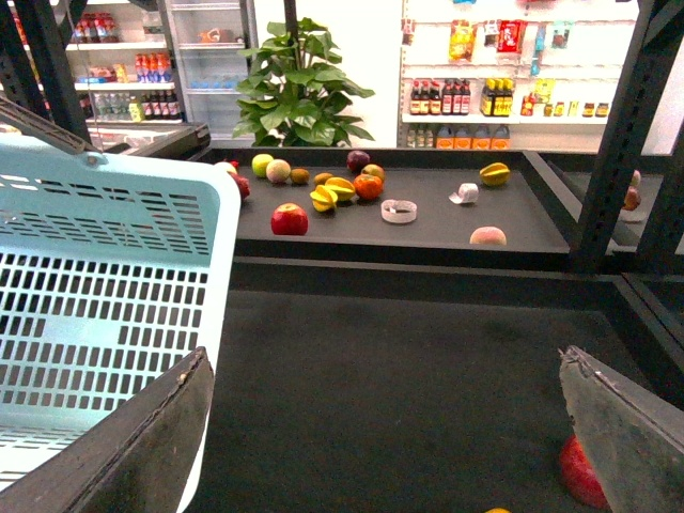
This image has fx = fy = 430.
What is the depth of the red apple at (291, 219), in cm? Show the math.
True span ≈ 8.7 cm
Opposite edges: (271, 219), (307, 219)
Span in pixels = 307 − 271 = 36 px
Depth = focal length × true span / span in pixels = 430 × 8.7 / 36 = 103.9 cm
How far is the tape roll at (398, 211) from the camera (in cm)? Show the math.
True span ≈ 9.3 cm
Opposite edges: (382, 211), (416, 211)
Span in pixels = 416 − 382 = 34 px
Depth = focal length × true span / span in pixels = 430 × 9.3 / 34 = 117.6 cm
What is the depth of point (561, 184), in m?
1.169
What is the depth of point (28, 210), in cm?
42.5
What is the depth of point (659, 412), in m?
0.075
